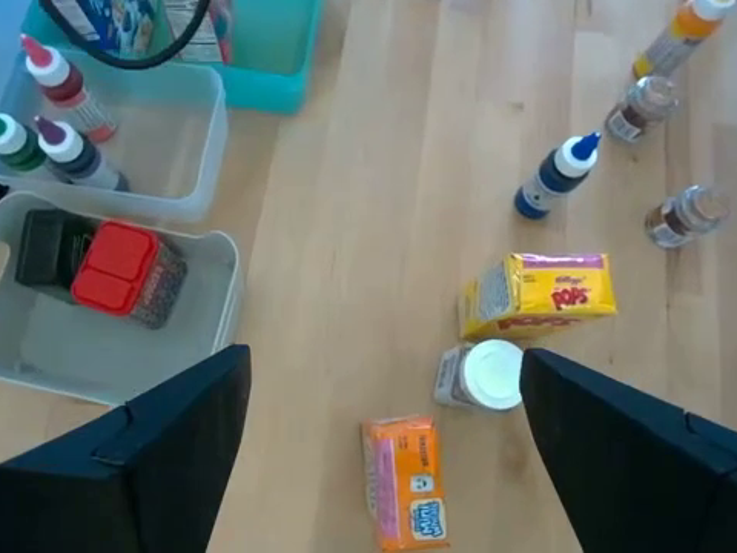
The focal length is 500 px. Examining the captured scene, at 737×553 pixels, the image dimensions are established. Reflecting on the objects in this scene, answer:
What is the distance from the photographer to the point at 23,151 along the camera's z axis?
0.372 metres

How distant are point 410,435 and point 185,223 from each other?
0.285m

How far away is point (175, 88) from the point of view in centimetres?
44.9

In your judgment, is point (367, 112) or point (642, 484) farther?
point (367, 112)

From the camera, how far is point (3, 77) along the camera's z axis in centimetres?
139.7

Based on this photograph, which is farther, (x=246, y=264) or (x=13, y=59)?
(x=13, y=59)

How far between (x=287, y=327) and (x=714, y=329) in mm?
380

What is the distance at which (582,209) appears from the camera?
1.573ft

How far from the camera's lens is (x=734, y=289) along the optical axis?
1.541 feet

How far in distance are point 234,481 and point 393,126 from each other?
1.158ft

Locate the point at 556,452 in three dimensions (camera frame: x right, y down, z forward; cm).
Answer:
(3.5, 3.3, 9.3)

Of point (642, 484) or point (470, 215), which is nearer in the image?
point (642, 484)

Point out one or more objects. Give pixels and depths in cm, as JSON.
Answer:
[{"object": "red-lidded container", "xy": [115, 266], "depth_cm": 34.8}]

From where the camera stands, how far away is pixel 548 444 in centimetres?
9.6

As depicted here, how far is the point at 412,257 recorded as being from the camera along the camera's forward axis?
456 mm

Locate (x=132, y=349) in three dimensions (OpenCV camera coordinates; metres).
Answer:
(-0.204, 0.063, 0.416)

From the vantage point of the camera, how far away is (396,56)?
51.0 centimetres

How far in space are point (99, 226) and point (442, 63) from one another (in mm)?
363
